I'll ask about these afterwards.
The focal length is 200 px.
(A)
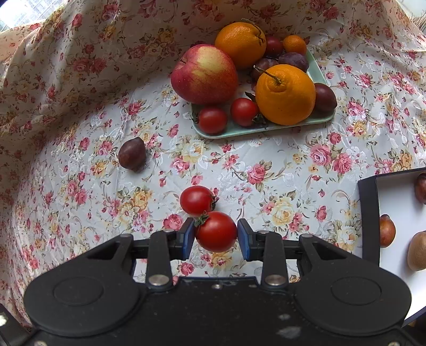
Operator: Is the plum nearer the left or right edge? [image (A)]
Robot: Right
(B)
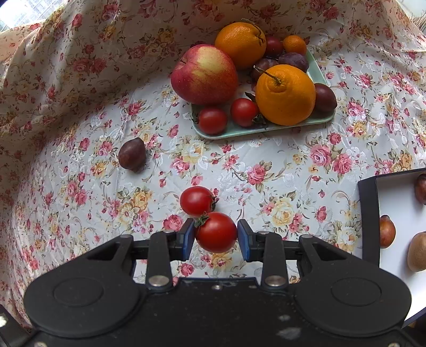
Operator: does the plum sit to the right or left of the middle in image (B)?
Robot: Right
